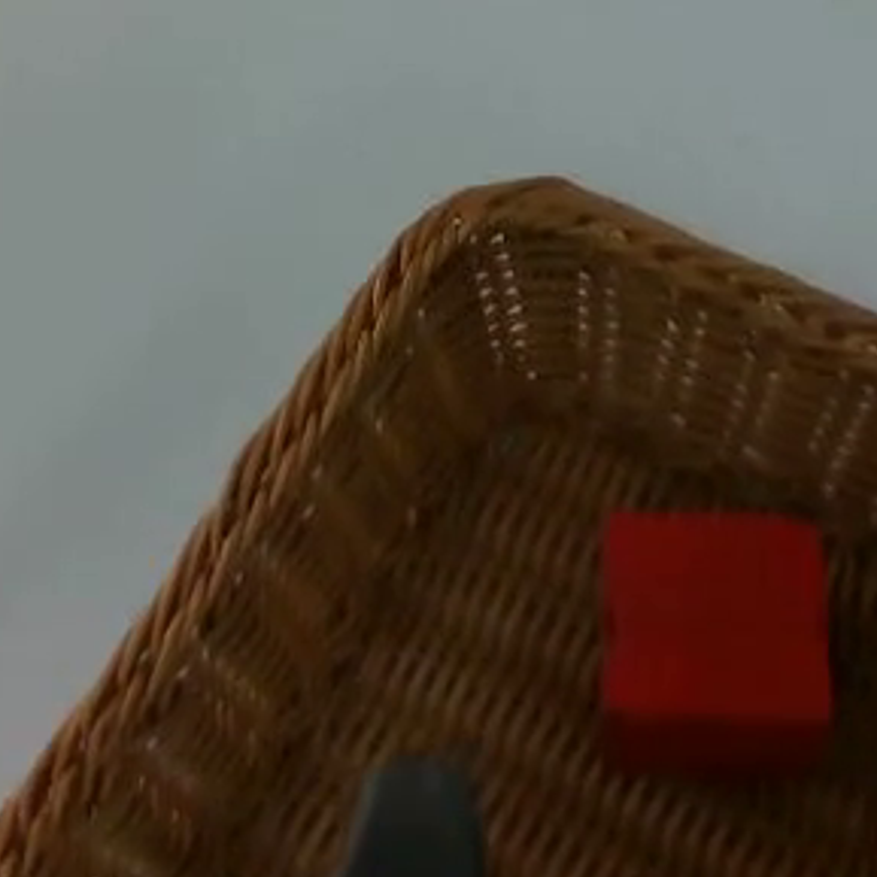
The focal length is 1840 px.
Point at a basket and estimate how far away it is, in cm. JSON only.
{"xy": [286, 456], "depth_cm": 43.9}
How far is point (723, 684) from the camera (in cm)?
40.5
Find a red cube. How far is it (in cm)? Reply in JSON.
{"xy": [714, 644], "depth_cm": 40.9}
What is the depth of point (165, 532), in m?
0.506
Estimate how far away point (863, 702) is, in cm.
45.3
